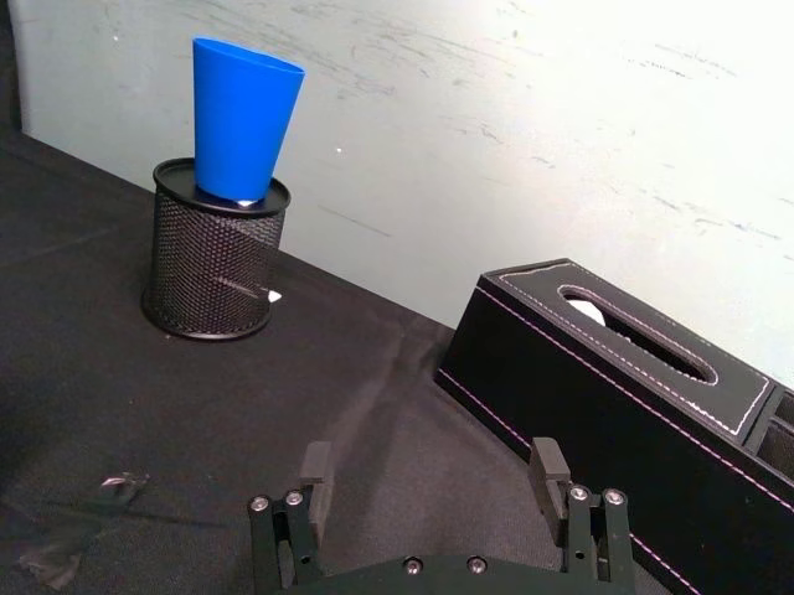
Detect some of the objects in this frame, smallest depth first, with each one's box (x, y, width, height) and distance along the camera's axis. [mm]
1. black leather tissue box: [437, 260, 357, 335]; 252 mm
2. blue plastic cup: [194, 38, 111, 164]; 264 mm
3. black mesh pen holder: [141, 159, 149, 182]; 295 mm

